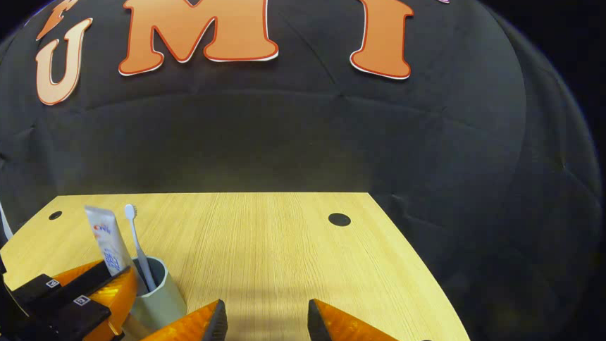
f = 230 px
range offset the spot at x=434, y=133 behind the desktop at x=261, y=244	17.3 cm.
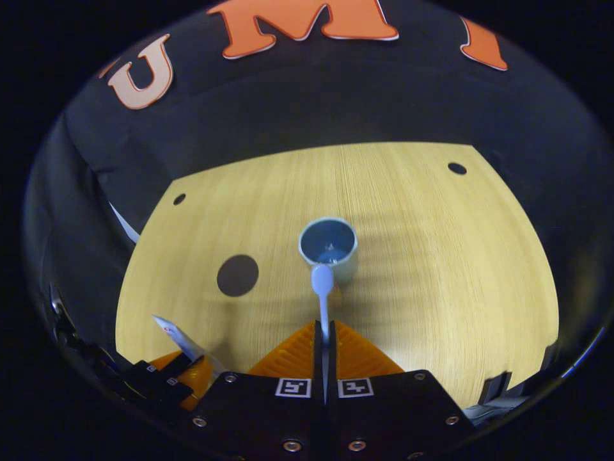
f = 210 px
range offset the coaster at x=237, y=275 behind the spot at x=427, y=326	12.6 cm.
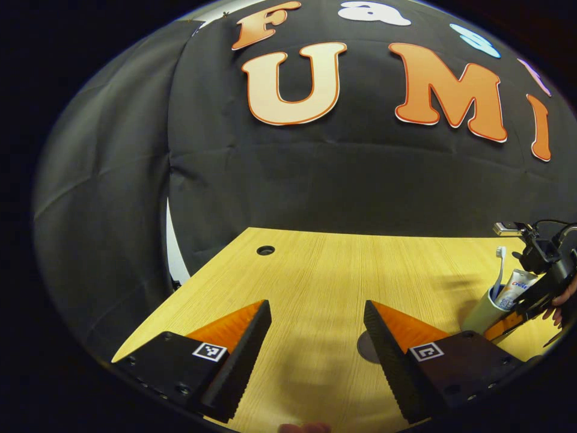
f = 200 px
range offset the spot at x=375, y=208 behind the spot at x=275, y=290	12.8 cm.
